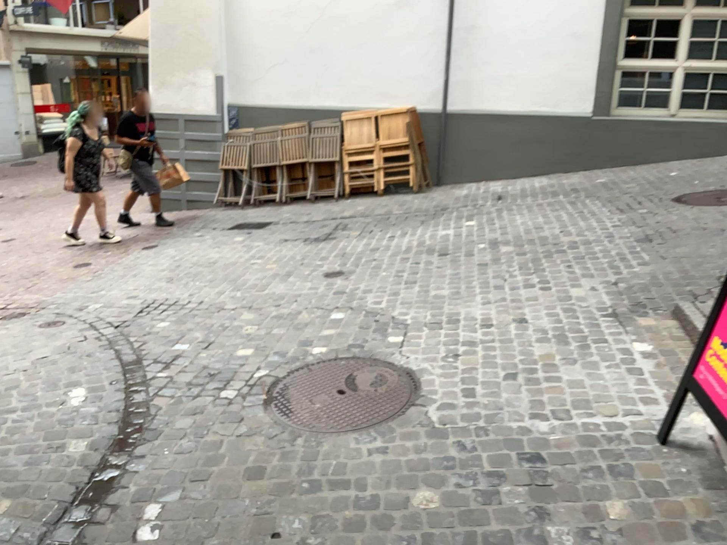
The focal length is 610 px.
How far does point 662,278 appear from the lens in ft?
12.6

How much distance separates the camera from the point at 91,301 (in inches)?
179

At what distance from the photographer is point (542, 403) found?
2.64 metres

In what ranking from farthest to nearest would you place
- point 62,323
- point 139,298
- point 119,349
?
point 139,298, point 62,323, point 119,349

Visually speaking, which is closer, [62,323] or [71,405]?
[71,405]

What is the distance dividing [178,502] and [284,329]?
1.59 meters

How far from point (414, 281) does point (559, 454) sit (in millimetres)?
2131

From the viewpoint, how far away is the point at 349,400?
9.25 ft

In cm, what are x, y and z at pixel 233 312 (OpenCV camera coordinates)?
(-84, 26, 410)

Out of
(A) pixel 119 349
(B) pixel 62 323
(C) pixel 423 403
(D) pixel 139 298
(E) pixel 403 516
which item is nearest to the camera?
(E) pixel 403 516

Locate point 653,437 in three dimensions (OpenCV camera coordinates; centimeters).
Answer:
(114, 64, 236)

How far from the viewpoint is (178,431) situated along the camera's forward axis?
2.68m

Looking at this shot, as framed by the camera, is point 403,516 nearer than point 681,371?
Yes

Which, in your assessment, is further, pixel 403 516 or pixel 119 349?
pixel 119 349

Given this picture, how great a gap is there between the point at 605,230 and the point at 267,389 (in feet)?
10.3

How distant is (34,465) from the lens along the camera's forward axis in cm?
240

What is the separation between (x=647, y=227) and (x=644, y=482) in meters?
3.13

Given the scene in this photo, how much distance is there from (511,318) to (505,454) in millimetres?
1317

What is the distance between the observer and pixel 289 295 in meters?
4.32

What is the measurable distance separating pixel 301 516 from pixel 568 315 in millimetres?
2071

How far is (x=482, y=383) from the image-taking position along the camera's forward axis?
2852mm

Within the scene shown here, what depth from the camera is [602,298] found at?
3.67m

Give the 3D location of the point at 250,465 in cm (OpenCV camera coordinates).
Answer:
(-42, 76, 239)
